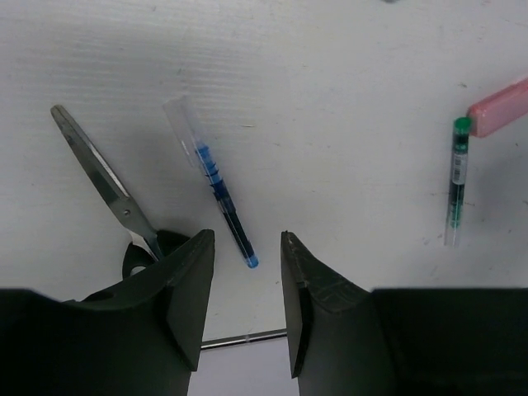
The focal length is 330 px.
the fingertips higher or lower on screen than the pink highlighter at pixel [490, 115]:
Lower.
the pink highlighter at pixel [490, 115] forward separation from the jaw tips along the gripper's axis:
12.1 cm.
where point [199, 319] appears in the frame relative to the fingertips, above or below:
Below.
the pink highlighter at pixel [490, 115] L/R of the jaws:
Right.
